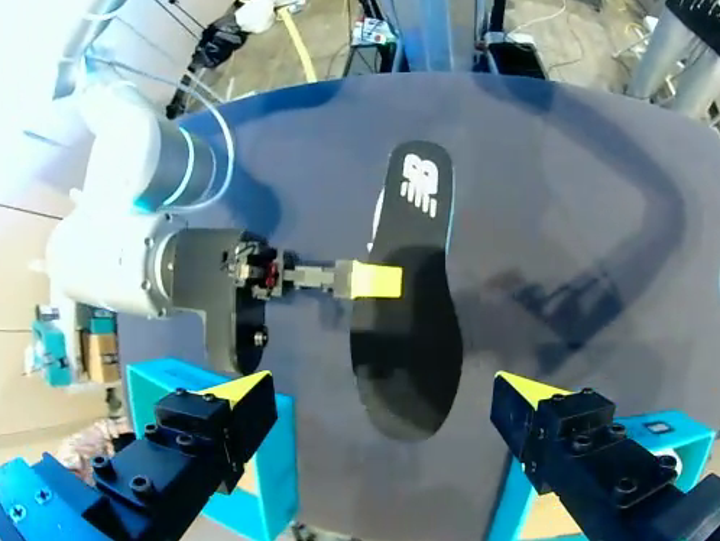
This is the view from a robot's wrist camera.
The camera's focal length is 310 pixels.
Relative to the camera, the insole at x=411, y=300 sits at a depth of 230 millimeters.
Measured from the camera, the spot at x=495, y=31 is 961 millimeters away.
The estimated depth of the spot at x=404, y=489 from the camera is 459 millimeters.
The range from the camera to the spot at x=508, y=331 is 435 millimeters.
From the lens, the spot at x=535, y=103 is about 438 millimeters away.
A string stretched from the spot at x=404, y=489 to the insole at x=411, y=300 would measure 450 millimeters.
